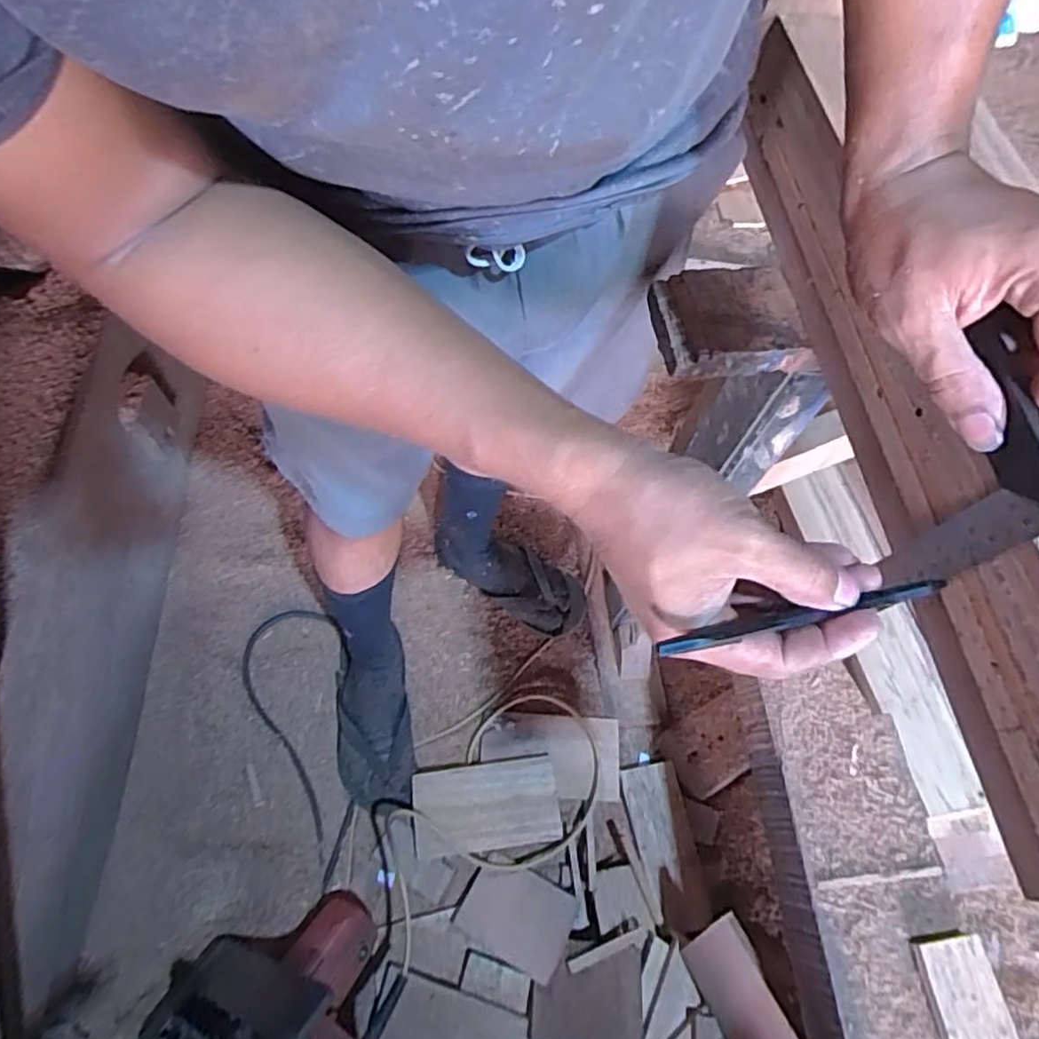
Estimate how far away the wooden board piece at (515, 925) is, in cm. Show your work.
Edge pixels: (464, 894), (567, 949)
Real span: about 15.2 cm
Span in the image = sqrt((567 - 464)^2 + (949 - 894)^2) = 117 px
Focal length: about 670 px
Depth = focal length * real span / span in the image = 670 * 15.2 / 117 = 87.0 cm
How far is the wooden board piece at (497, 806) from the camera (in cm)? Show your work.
Edge pixels: (414, 822), (559, 799)
Real span: about 20.8 cm
Span in the image = sqrt((559 - 414)^2 + (822 - 799)^2) = 147 px
Depth = focal length * real span / span in the image = 670 * 20.8 / 147 = 94.8 cm
